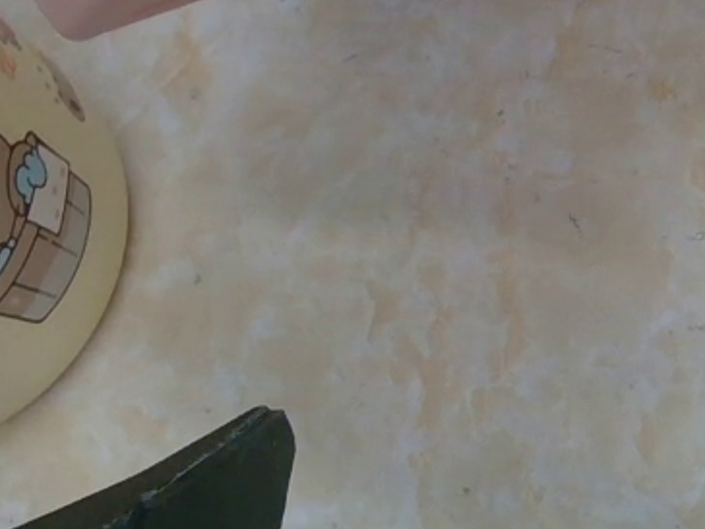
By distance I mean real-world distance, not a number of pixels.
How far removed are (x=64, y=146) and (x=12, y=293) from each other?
0.066 meters

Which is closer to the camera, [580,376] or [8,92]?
[580,376]

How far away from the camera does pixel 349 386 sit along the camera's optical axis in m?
0.365

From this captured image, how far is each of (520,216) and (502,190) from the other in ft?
0.049

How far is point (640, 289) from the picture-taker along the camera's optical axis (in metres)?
0.330

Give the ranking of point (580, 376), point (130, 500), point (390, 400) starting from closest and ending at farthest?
point (130, 500), point (580, 376), point (390, 400)

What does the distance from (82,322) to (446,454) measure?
177 millimetres

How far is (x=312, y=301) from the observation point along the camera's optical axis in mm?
386

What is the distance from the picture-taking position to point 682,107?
350mm

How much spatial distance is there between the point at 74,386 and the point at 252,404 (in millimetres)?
92

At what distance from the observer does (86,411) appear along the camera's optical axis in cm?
41.1

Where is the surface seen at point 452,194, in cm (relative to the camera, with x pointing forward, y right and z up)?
(37.8, 4.6, 3.1)

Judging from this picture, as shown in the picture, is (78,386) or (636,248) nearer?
(636,248)

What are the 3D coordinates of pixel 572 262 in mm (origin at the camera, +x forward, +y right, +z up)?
(346, 93, 1)

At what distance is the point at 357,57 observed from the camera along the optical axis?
42.4 cm

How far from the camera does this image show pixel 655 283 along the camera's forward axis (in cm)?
32.8

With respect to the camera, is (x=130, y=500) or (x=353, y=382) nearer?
(x=130, y=500)

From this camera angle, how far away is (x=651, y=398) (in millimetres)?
313

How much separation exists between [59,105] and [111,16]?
0.516 ft

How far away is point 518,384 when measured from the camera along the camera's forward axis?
1.103 feet

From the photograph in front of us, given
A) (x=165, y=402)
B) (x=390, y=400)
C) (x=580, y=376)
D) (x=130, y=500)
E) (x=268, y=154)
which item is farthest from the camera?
(x=268, y=154)

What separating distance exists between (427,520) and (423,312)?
88 mm

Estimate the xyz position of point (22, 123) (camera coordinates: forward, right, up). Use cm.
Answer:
(35.9, -12.4, 5.4)
